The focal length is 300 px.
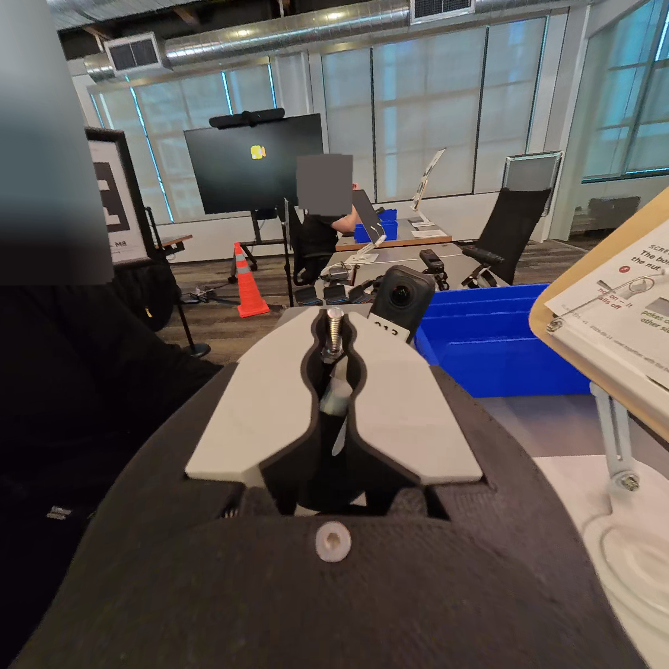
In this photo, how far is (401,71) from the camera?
13.571ft

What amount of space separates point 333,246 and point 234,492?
2.478 metres

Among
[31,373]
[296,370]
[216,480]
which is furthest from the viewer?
[31,373]

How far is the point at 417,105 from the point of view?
430.2 centimetres

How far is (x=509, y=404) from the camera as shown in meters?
0.427

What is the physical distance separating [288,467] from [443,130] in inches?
218.66

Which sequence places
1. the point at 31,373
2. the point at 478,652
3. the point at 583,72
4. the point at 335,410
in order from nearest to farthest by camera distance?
the point at 478,652
the point at 335,410
the point at 31,373
the point at 583,72

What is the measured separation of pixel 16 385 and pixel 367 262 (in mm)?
1517

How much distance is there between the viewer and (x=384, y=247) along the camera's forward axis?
6.465ft

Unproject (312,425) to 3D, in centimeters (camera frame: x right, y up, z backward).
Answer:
(-0.6, -2.3, -7.5)

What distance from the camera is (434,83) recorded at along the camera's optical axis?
4.170 meters

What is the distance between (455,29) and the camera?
3869 mm

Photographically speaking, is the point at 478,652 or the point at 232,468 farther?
the point at 232,468

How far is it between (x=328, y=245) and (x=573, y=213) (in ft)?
13.990

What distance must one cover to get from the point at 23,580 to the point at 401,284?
0.383m

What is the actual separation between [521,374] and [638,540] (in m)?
0.201

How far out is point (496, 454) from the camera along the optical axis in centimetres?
6.9

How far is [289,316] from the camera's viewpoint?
0.812 m

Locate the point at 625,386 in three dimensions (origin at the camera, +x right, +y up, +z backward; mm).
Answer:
(174, -31, -181)

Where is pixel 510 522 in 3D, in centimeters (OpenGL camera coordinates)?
(3.3, -3.5, -5.7)

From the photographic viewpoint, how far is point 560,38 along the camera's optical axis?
12.436 ft

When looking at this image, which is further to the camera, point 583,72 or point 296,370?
point 583,72

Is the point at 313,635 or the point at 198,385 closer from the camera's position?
the point at 313,635
